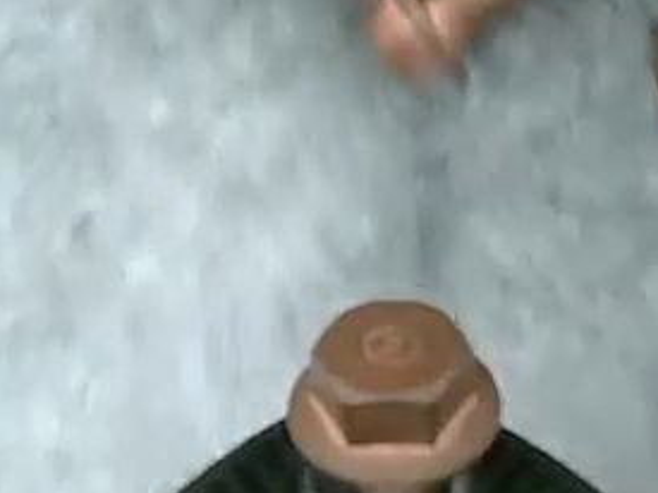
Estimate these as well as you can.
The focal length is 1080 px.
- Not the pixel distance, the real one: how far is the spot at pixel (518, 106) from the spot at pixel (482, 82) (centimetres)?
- 0.7 centimeters.
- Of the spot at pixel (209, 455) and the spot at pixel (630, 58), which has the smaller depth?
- The spot at pixel (630, 58).
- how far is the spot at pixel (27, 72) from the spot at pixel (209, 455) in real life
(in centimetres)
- 7.5 centimeters.
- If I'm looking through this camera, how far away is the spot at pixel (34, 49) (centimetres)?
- 17.9 centimeters.
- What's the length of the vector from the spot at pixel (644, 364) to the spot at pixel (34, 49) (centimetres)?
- 11.5 centimeters.
